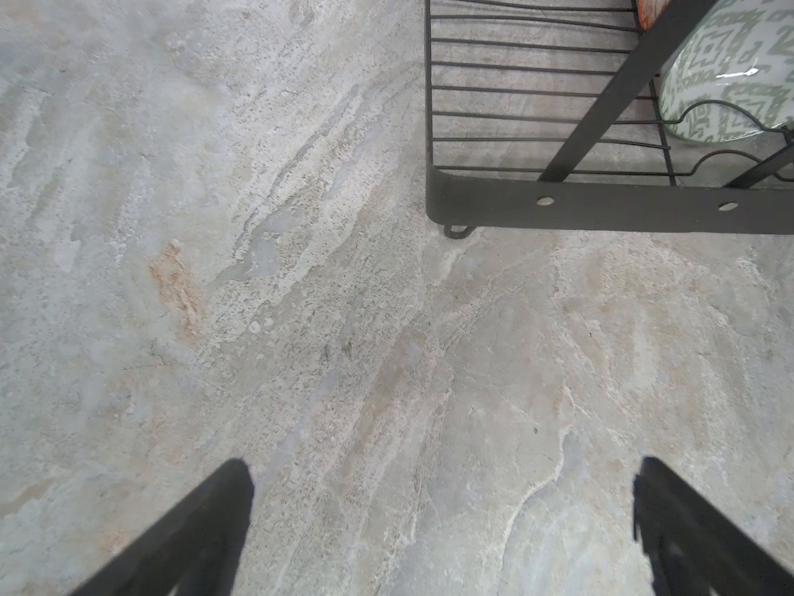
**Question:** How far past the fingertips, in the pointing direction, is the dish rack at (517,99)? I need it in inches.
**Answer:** 8.9

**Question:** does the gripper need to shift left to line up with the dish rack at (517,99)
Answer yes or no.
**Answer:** No.

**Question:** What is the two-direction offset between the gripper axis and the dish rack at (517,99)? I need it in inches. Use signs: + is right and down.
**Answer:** [2.0, -2.0]

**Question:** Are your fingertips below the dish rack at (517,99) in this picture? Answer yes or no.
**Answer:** Yes.

